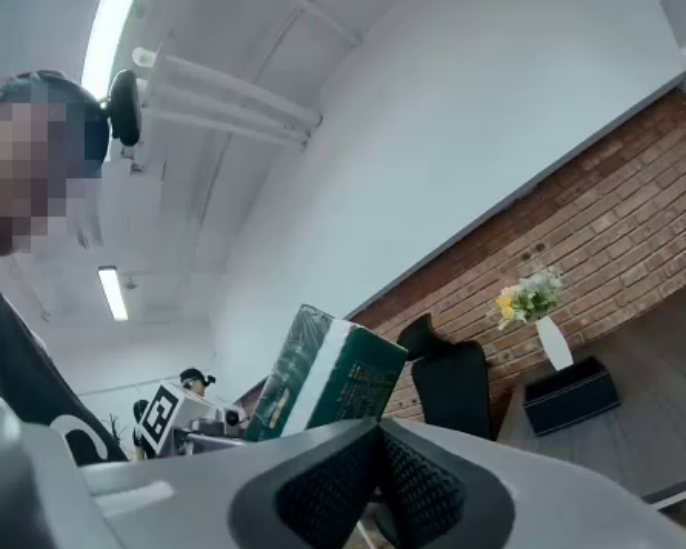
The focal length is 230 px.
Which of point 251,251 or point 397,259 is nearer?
point 397,259

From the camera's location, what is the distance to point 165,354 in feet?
10.291

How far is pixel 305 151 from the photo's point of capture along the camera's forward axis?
66.79 inches

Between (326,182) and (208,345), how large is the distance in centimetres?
344.7

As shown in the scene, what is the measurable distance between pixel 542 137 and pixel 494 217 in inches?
14.86

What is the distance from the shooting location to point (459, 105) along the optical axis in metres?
0.865

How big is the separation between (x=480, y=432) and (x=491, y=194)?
922 mm

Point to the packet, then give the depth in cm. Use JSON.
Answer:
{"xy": [325, 372], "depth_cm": 12.0}

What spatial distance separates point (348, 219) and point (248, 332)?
1.849 m

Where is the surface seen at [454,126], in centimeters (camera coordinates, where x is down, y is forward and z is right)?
(-66.9, 88.5, 46.1)

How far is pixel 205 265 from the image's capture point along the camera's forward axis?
2851 millimetres

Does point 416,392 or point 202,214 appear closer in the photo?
point 416,392

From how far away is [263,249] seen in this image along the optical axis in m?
2.148

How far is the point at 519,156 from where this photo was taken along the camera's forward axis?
69.4 cm

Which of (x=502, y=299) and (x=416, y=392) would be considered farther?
(x=416, y=392)

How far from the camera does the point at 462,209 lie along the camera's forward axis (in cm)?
86.6

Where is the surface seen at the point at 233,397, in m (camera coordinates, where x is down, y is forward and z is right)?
(1.868, 3.254, -1.798)

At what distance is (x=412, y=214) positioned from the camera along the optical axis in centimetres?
103.8
